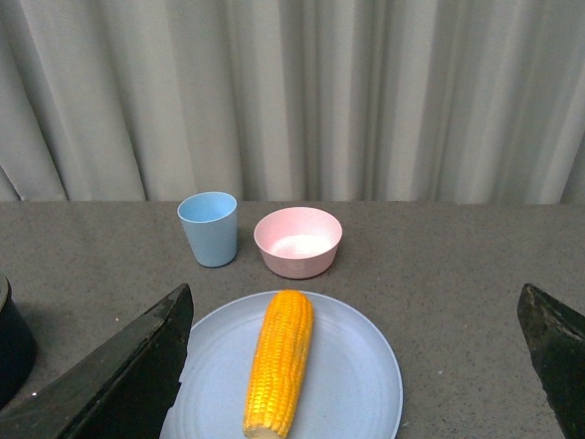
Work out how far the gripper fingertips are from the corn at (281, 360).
I estimate 29 cm.

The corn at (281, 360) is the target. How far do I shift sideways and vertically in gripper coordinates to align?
You'd move 4 cm to the left and 23 cm down.

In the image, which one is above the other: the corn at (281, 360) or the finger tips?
In the image, the finger tips are above the corn at (281, 360).

